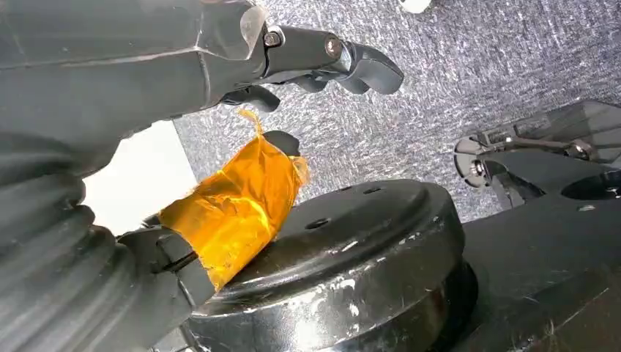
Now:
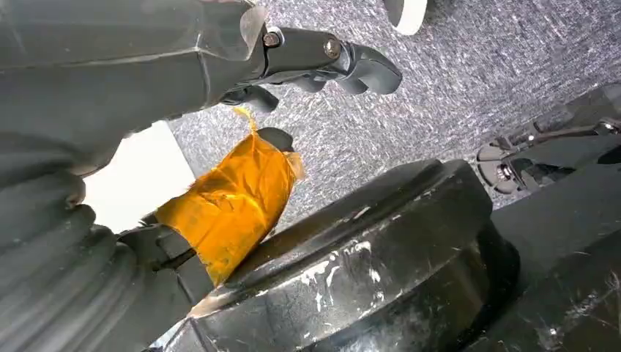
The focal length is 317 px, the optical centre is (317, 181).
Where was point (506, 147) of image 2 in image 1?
[484, 144]
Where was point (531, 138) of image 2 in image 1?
[508, 139]
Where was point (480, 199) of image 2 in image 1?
[455, 240]
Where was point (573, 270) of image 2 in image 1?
[520, 314]
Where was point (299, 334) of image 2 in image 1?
[279, 349]
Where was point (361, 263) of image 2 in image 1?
[344, 298]
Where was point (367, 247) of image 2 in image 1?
[352, 285]
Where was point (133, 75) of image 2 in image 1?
[133, 76]
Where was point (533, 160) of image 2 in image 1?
[506, 168]
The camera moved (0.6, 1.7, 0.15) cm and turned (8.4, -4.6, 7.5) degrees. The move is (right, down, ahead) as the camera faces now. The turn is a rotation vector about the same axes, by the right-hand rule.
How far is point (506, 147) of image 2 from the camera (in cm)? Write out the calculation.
In image 1: (484, 144)
Lens distortion: small
With the camera's turn undone = (484, 144) rotated by (-8.4, 4.6, -7.5) degrees = (512, 166)
Parallax in y = 166 − 147 = 19 px
Pixels from centre = 166 − 181 = -15 px
Depth = (focal length × move down − pixels from centre × move ahead) / parallax = (317 × 1.7 − (-15) × 0.15) / 19 = (538.9 − (-2.25)) / 19 = 541.15 / 19 = 28.5 cm
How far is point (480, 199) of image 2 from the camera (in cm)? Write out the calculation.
In image 1: (455, 240)
Lens distortion: small
With the camera's turn undone = (455, 240) rotated by (-8.4, 4.6, -7.5) degrees = (502, 271)
Parallax in y = 271 − 199 = 72 px
Pixels from centre = 271 − 181 = 90 px
Depth = (focal length × move down − pixels from centre × move ahead) / parallax = (317 × 1.7 − 90 × 0.15) / 72 = (538.9 − 13.5) / 72 = 525.4 / 72 = 7.3 cm
